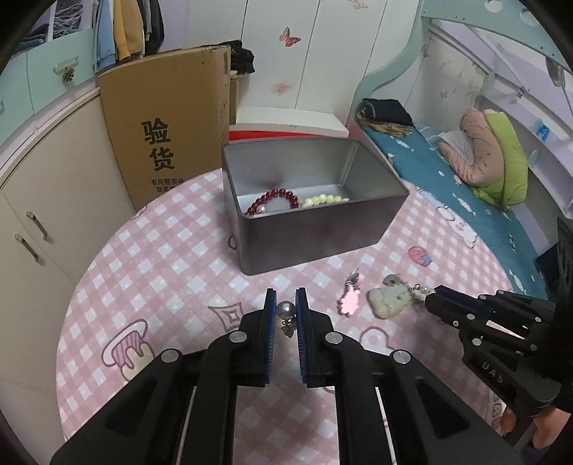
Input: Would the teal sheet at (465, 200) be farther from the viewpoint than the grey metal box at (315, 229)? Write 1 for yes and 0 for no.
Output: 1
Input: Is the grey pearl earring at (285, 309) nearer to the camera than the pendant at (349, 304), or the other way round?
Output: grey pearl earring
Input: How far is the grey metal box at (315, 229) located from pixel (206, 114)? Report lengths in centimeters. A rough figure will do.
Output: 68
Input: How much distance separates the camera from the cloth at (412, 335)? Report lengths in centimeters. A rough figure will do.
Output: 16
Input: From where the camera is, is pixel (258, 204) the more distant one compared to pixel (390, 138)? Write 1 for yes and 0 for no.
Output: 0
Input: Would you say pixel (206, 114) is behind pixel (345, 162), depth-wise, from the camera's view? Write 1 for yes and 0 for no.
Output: 1
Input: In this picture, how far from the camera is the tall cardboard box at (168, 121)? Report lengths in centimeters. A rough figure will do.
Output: 60
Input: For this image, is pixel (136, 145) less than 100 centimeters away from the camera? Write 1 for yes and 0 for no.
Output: 1
